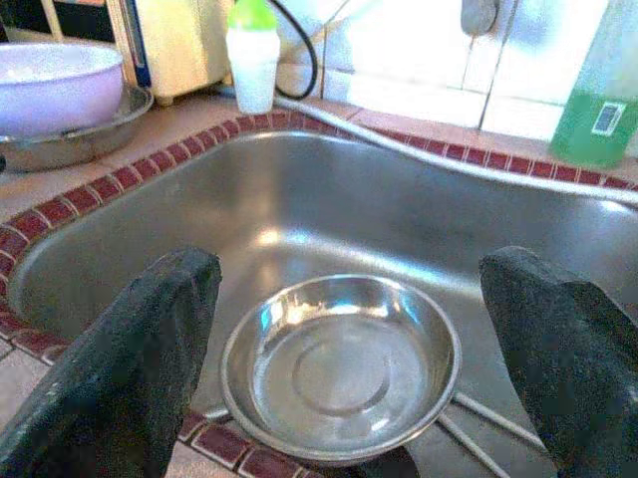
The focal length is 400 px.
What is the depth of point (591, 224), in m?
0.340
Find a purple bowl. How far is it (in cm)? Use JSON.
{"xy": [58, 87], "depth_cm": 28.9}
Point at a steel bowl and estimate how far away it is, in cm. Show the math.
Position in the image: (340, 368)
Edges: (233, 417), (448, 319)
Apparent size = sqrt((448 - 233)^2 + (417 - 319)^2) = 236 px
True size ≈ 16.0 cm
Depth = focal length * true size / apparent size = 400 * 16.0 / 236 = 27.1 cm
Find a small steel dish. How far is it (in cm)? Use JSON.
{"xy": [76, 146], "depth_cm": 30.2}
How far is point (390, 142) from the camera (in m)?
0.397
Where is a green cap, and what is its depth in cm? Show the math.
Position in the image: (249, 14)
Edges: (229, 14), (273, 14)
Apparent size = 273 - 229 = 44 px
True size ≈ 4.3 cm
Depth = focal length * true size / apparent size = 400 * 4.3 / 44 = 39.1 cm
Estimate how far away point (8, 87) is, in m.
0.276
